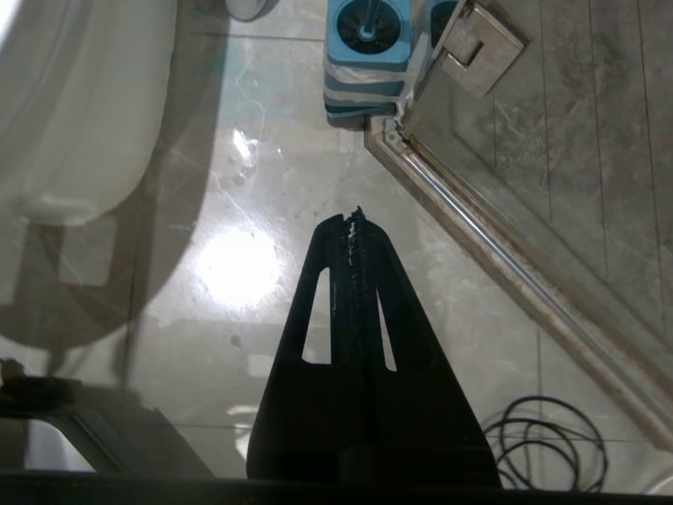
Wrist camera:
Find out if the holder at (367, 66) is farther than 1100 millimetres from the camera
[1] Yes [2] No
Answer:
[2] No
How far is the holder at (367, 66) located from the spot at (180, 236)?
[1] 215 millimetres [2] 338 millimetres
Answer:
[2] 338 millimetres
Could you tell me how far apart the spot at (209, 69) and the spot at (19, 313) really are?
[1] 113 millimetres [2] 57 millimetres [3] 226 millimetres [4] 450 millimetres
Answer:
[4] 450 millimetres
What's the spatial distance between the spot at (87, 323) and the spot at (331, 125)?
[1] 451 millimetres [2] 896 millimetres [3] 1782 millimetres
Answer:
[1] 451 millimetres
